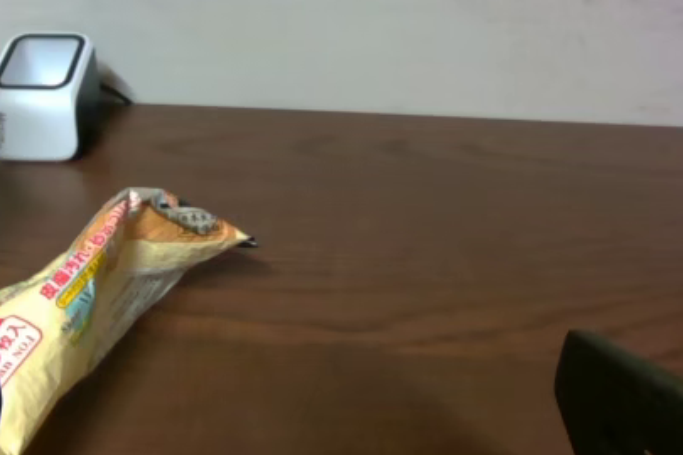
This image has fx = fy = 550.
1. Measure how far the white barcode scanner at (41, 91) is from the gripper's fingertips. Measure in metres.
About 0.445 m.
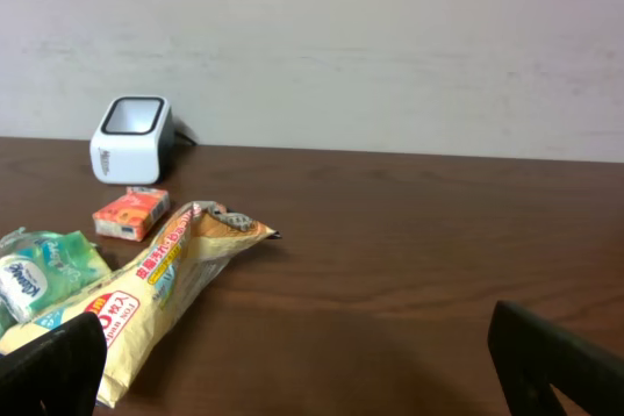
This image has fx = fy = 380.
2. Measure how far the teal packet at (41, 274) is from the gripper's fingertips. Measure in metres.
About 0.265 m.
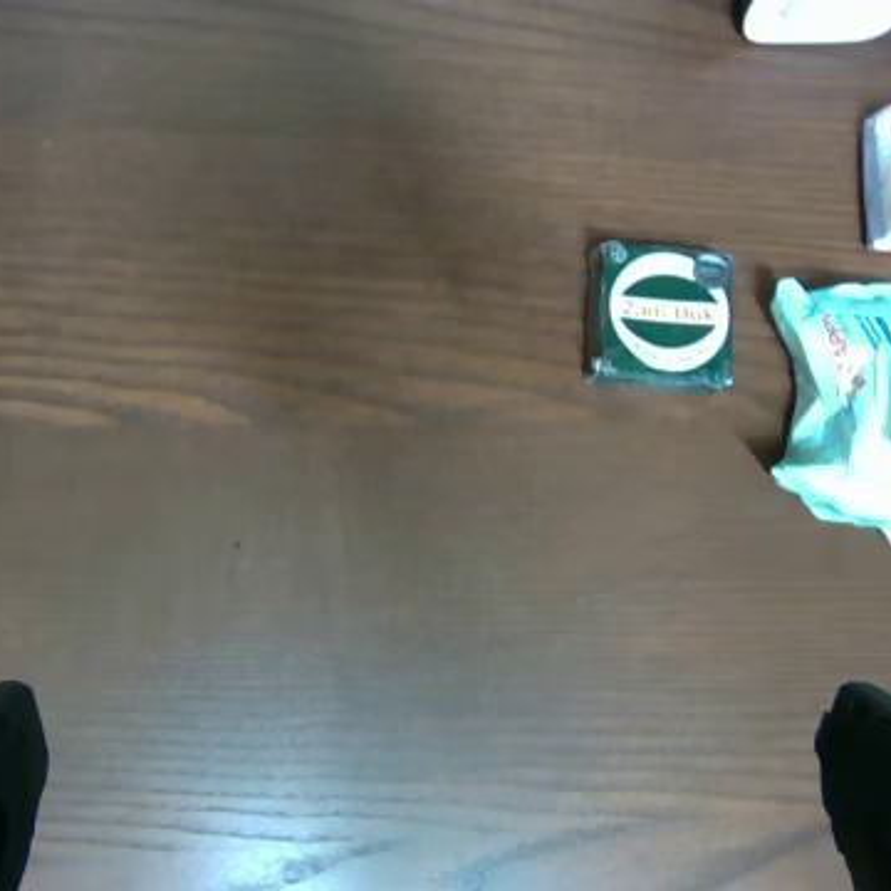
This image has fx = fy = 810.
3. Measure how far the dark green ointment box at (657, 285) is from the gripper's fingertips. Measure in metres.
About 0.314 m.
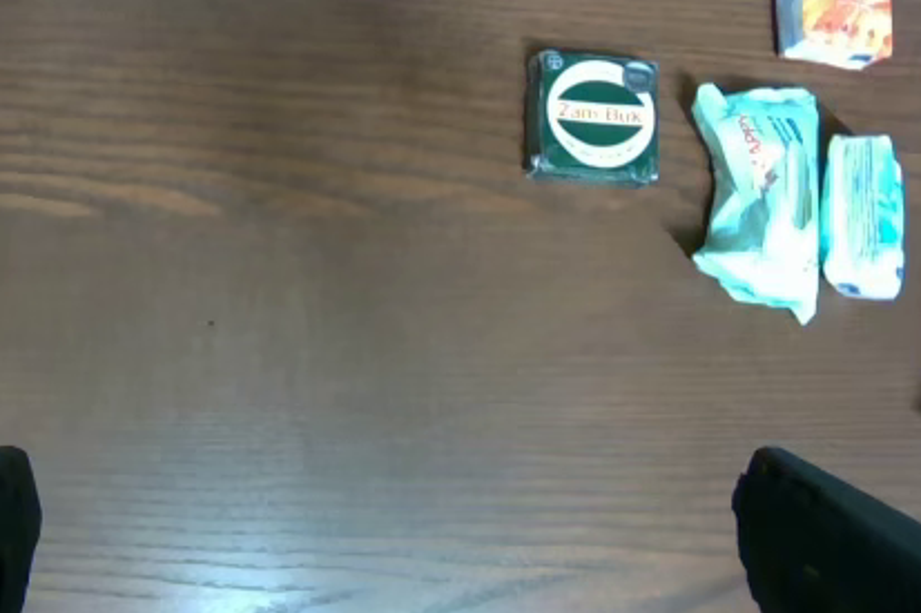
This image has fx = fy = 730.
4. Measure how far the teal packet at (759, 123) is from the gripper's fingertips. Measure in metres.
About 0.348 m.
